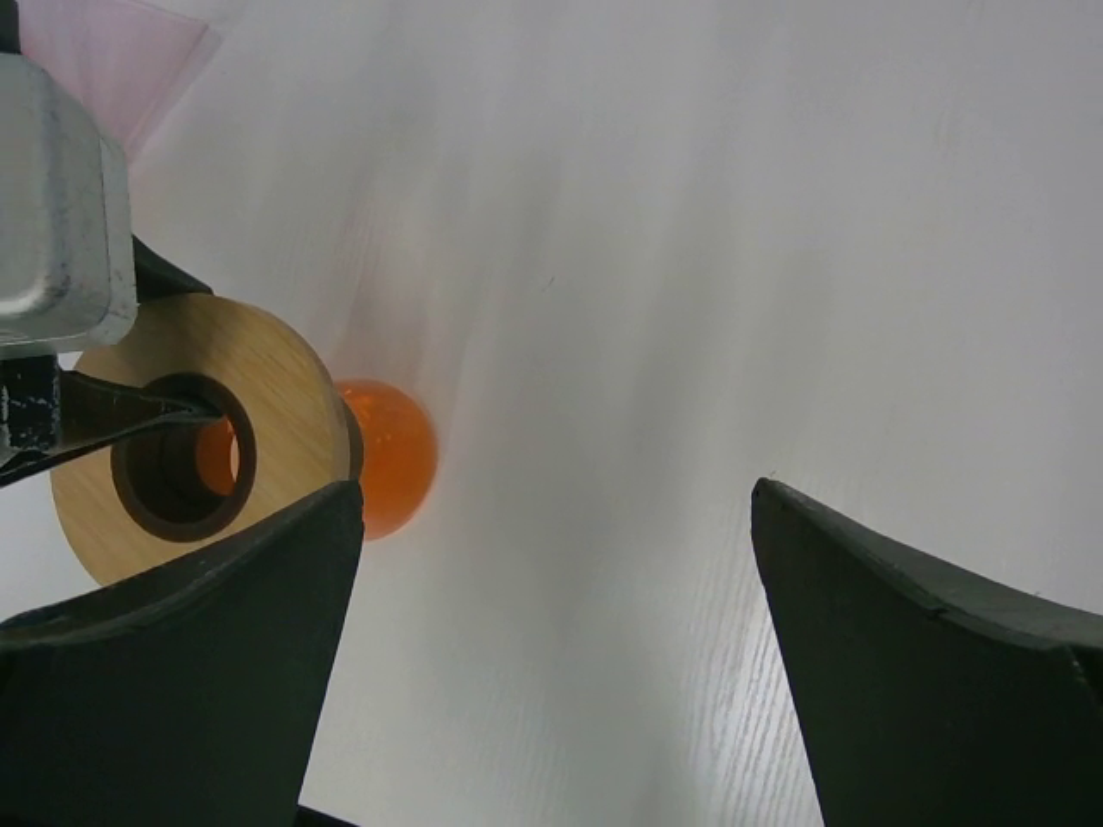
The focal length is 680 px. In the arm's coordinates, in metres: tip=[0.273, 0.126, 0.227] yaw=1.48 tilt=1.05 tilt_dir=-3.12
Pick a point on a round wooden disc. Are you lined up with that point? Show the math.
Round wooden disc: at (209, 336)
Spot straight below the gripper: (632, 510)
Gap right in the picture ≈ -0.140 m
Gap up in the picture ≈ 0.061 m
Picture right, in the arm's axes = (cos(yaw), sin(yaw)) = (cos(1.48), sin(1.48)) = (0.091, 0.996)
Picture up, in the arm's axes = (-sin(yaw), cos(yaw)) = (-0.996, 0.091)
Move = gap right * picture right + gap up * picture up = -0.140 * (0.091, 0.996) + 0.061 * (-0.996, 0.091) = (-0.073, -0.134) m
Target = tip + move = (0.273, 0.126) + (-0.073, -0.134) = (0.200, -0.008) m
Length of the move = sqrt((-0.073)^2 + (-0.134)^2) = 0.153 m
Lined up (within 0.02 m)? 0.153 >= 0.02, so no
